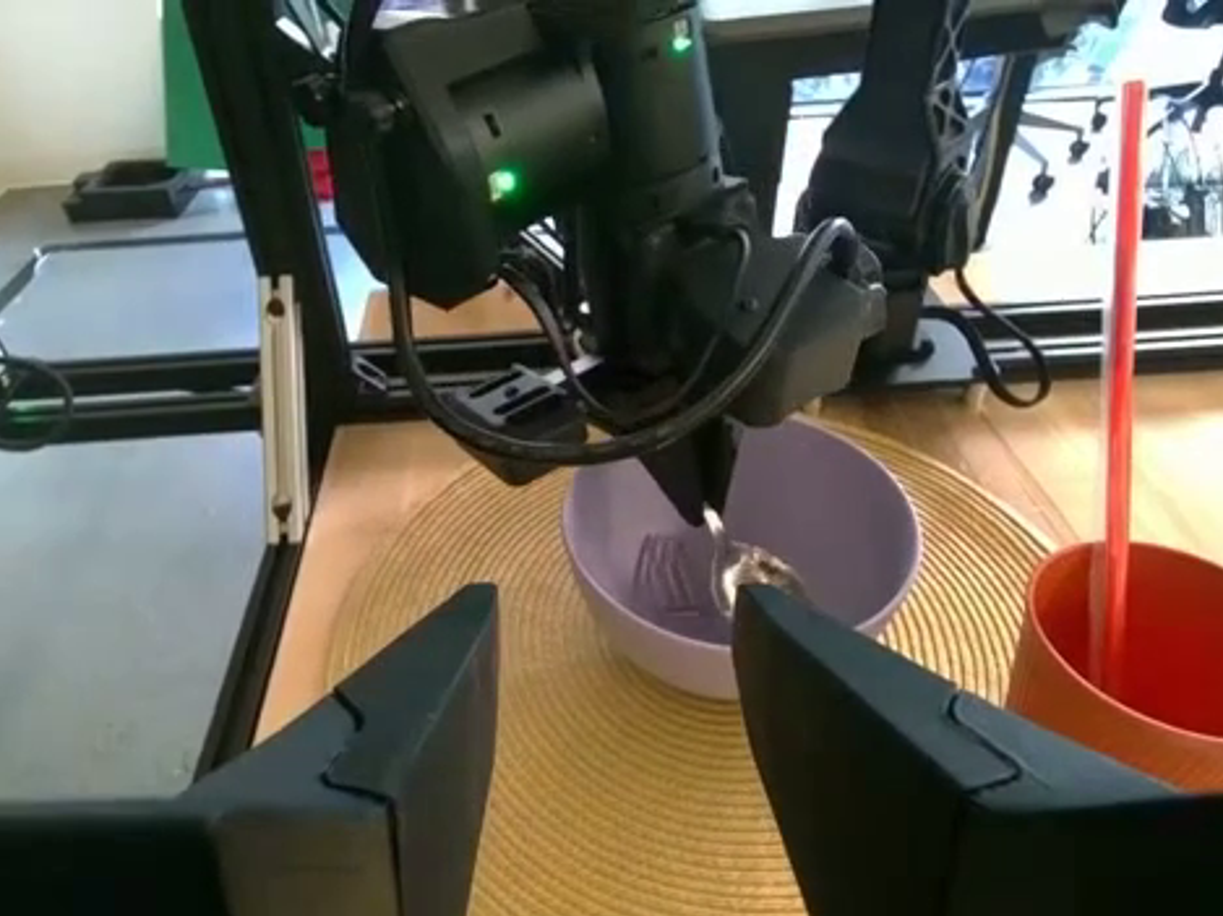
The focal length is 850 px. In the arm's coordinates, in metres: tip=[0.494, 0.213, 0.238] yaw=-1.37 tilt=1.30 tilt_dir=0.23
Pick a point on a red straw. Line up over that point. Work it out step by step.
Red straw: pixel (1119, 343)
Where the gripper would land: below the image
Gap right in the image ≈ 0.171 m
Gap up in the image ≈ 0.171 m
Image right, in the arm's axes = (cos(yaw), sin(yaw)) = (cos(-1.37), sin(-1.37)) = (0.199, -0.980)
Image up, in the arm's axes = (-sin(yaw), cos(yaw)) = (0.980, 0.199)
Move = gap right × image right + gap up × image up = 0.171 × (0.199, -0.980) + 0.171 × (0.980, 0.199) = (0.202, -0.134) m
Goal = tip + move = (0.494, 0.213) + (0.202, -0.134) = (0.696, 0.079) m
Length of the move = √(0.202² + (-0.134)²) = 0.242 m
Lined up before moving (within 0.02 m)? 0.242 ≥ 0.02, so no
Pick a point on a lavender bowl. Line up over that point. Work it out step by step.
Lavender bowl: pixel (846, 525)
Where the gripper would land: below the image
Gap right in the image ≈ 0.105 m
Gap up in the image ≈ 0.219 m
Image right, in the arm's axes = (cos(yaw), sin(yaw)) = (cos(-1.37), sin(-1.37)) = (0.199, -0.980)
Image up, in the arm's axes = (-sin(yaw), cos(yaw)) = (0.980, 0.199)
Move = gap right × image right + gap up × image up = 0.105 × (0.199, -0.980) + 0.219 × (0.980, 0.199) = (0.236, -0.059) m
Goal = tip + move = (0.494, 0.213) + (0.236, -0.059) = (0.730, 0.154) m
Length of the move = √(0.236² + (-0.059)²) = 0.243 m
Lined up before moving (within 0.02 m)? 0.243 ≥ 0.02, so no
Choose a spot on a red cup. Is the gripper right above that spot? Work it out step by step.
Red cup: pixel (1159, 664)
Where the gripper would land: below the image
Gap right in the image ≈ 0.185 m
Gap up in the image ≈ 0.120 m
Image right, in the arm's axes = (cos(yaw), sin(yaw)) = (cos(-1.37), sin(-1.37)) = (0.199, -0.980)
Image up, in the arm's axes = (-sin(yaw), cos(yaw)) = (0.980, 0.199)
Move = gap right × image right + gap up × image up = 0.185 × (0.199, -0.980) + 0.120 × (0.980, 0.199) = (0.154, -0.157) m
Goal = tip + move = (0.494, 0.213) + (0.154, -0.157) = (0.648, 0.056) m
Length of the move = √(0.154² + (-0.157)²) = 0.220 m
Lined up (within 0.02 m)? 0.220 ≥ 0.02, so no
